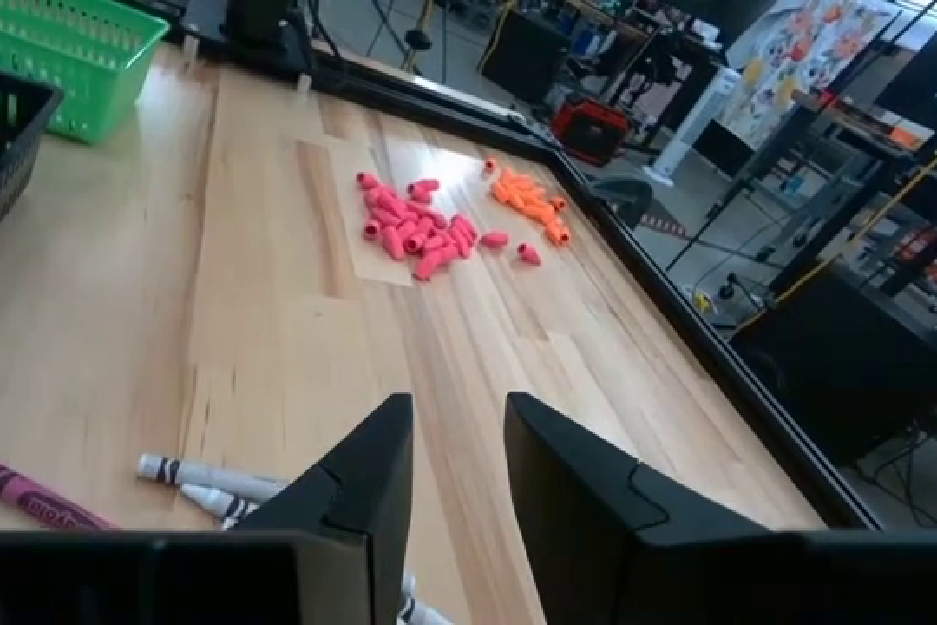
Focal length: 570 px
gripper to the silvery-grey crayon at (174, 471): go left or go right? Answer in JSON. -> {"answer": "left"}
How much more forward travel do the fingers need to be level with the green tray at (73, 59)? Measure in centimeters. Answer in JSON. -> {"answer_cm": 23.3}
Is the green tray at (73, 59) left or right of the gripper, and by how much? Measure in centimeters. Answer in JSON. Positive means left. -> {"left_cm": 19.3}
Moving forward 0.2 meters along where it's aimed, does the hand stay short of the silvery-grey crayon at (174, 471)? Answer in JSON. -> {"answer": false}
